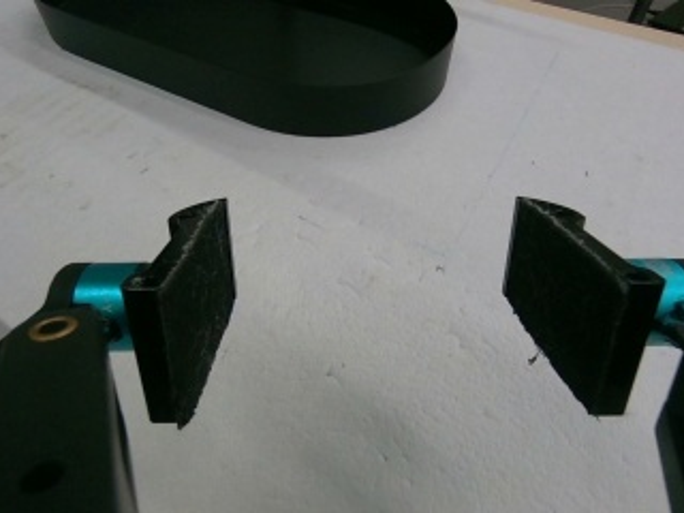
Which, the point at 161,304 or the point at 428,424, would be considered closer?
the point at 161,304

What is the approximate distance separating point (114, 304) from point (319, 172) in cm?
15.5

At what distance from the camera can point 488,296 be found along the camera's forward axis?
0.180 meters

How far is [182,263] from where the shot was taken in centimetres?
8.3

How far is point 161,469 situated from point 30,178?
0.160 metres

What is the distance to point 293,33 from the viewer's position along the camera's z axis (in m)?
0.316

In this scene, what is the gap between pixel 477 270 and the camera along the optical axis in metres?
0.188

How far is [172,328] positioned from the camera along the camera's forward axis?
7.7 centimetres

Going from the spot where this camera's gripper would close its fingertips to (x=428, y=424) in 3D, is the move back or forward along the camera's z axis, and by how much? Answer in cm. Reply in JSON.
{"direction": "forward", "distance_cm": 3.6}

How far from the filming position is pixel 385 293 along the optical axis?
7.08 inches

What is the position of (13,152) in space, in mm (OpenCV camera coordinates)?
(-166, -53, 230)

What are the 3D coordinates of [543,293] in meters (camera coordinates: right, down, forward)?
(0.042, 0.008, 0.096)

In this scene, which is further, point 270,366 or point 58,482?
point 270,366

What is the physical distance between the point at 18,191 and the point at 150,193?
0.063 m

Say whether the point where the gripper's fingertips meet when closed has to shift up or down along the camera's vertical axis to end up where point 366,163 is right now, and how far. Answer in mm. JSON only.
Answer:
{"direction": "up", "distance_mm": 52}

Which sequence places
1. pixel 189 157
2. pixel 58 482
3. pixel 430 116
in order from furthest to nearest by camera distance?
pixel 430 116 → pixel 189 157 → pixel 58 482

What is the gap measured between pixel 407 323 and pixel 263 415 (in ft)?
0.197

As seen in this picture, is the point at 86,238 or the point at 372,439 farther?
the point at 86,238

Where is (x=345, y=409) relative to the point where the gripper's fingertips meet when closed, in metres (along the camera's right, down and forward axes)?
(-0.006, 0.043, 0.038)

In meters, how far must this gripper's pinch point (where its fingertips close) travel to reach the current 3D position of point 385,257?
0.080

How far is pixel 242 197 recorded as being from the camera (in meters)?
0.212

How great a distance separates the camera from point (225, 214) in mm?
115

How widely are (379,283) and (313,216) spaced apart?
0.045 metres

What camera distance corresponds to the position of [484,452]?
14.3 cm

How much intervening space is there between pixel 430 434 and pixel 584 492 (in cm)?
4.6

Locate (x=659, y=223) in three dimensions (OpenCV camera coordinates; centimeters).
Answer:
(14.0, -1.5, 20.7)

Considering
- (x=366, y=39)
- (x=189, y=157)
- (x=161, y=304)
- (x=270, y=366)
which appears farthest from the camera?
(x=366, y=39)
